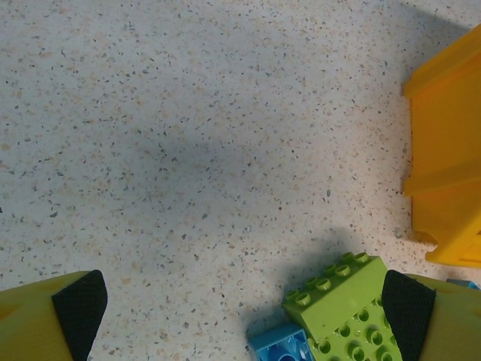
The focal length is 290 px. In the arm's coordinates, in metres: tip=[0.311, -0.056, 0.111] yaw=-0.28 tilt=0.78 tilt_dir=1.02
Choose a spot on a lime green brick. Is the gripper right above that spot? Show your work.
Lime green brick: at (342, 308)
Going straight down, the gripper lands at: (204, 274)
Gap right in the image ≈ 0.077 m
Gap up in the image ≈ -0.018 m
Image right, in the arm's axes = (cos(yaw), sin(yaw)) = (cos(-0.28), sin(-0.28)) = (0.961, -0.276)
Image up, in the arm's axes = (-sin(yaw), cos(yaw)) = (0.276, 0.961)
Move = gap right · image right + gap up · image up = 0.077 · (0.961, -0.276) + (-0.018) · (0.276, 0.961) = (0.069, -0.039) m
Goal = tip + move = (0.311, -0.056) + (0.069, -0.039) = (0.380, -0.095) m
Length of the move = √(0.069² + (-0.039)²) = 0.079 m
Lined up (within 0.02 m)? 0.079 ≥ 0.02, so no
